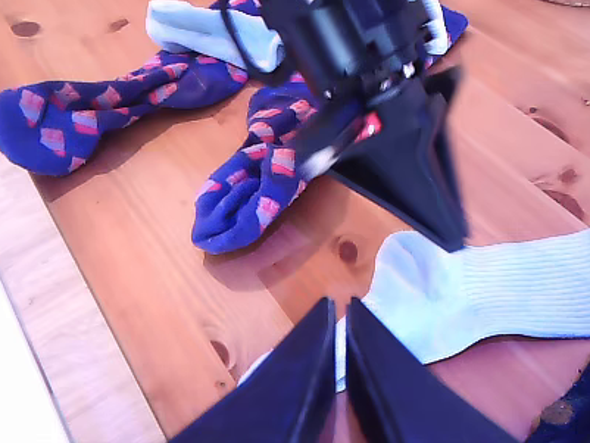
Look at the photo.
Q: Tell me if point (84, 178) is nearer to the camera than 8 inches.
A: no
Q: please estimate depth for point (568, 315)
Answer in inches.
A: The camera is 14.5 inches from point (568, 315).
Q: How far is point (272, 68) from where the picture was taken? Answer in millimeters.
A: Somewhere near 508 millimeters.
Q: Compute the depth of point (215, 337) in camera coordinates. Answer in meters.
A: The depth is 0.383 meters.
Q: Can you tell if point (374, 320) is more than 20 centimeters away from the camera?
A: no
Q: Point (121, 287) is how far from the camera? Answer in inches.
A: About 16.3 inches.
